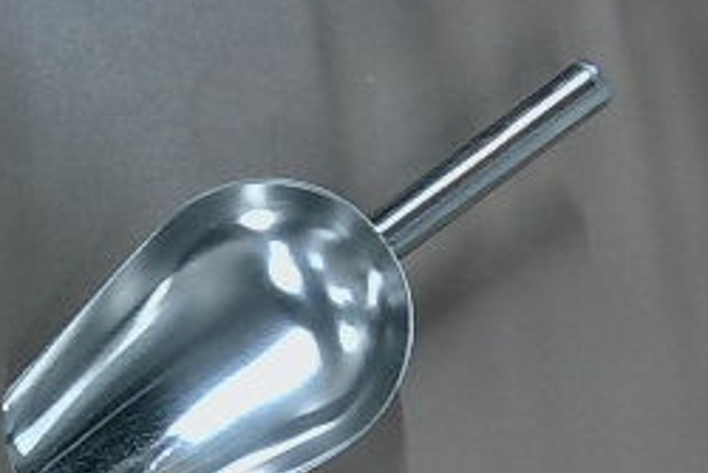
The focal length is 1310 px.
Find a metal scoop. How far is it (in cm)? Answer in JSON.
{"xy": [244, 346], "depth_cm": 44.7}
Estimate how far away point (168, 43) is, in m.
0.488
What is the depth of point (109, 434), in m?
0.441
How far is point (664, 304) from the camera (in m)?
0.490
